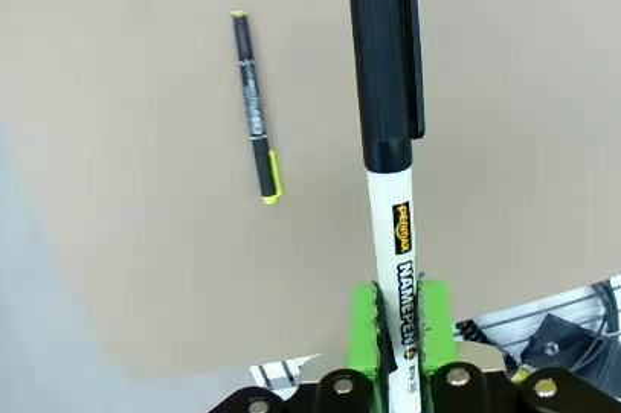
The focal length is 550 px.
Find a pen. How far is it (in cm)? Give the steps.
Location: (267, 172)
Edges: (236, 12), (274, 203)
Size in pixels = √((274 − 236)² + (203 − 12)²) = 195 px
Actual size ≈ 13.8 cm
Depth = focal length × actual size ÷ size in pixels = 550 × 13.8 ÷ 195 = 38.9 cm
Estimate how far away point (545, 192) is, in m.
0.38
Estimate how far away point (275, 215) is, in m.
0.40
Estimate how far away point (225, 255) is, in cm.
41.5
